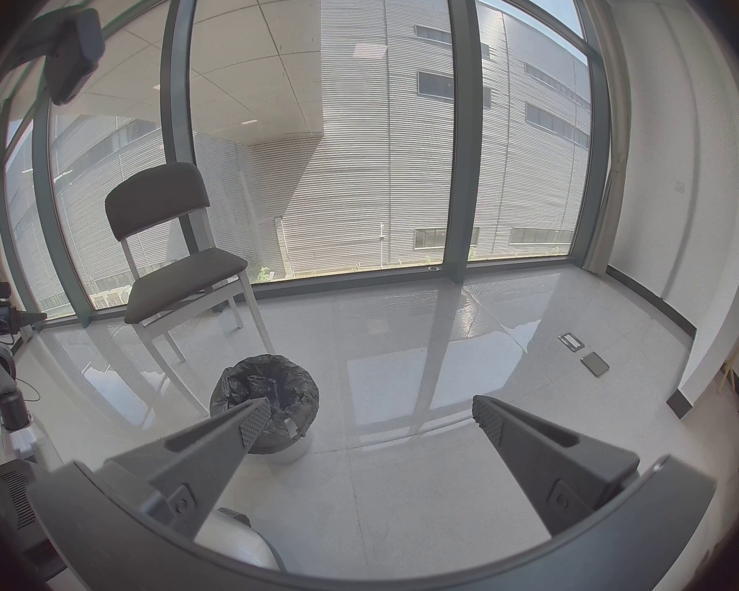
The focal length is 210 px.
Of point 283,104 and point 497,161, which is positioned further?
point 497,161

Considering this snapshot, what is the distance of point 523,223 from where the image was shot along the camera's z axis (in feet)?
4.423

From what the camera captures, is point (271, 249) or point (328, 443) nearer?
point (328, 443)

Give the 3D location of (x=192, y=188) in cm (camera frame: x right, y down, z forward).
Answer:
(-66.7, -40.1, 61.5)

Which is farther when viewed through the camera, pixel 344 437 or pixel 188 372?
pixel 188 372

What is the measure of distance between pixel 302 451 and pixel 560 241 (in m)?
2.345

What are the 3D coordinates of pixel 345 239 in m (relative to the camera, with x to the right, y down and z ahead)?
(-0.138, -0.318, 1.196)

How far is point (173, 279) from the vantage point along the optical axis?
1.573 feet

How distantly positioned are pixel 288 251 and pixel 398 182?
720mm

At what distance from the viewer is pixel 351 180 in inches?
41.05

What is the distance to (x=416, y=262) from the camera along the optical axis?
53.09 inches

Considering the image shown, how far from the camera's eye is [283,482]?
43.8 centimetres

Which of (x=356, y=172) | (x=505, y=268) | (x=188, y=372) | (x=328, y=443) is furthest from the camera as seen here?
(x=505, y=268)

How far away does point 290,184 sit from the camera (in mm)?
993

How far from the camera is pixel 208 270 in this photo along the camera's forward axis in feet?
1.685

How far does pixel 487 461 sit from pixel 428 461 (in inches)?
6.80

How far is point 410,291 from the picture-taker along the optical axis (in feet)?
4.019

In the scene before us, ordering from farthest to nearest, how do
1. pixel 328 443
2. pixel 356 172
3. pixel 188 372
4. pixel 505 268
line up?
pixel 505 268, pixel 356 172, pixel 188 372, pixel 328 443

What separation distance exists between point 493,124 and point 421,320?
1258mm

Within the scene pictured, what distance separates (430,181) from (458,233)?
13.45 inches

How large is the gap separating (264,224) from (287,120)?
550mm

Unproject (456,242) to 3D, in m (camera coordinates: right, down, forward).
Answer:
(0.519, -0.317, 1.214)

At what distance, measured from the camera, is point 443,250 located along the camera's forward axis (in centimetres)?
134.4
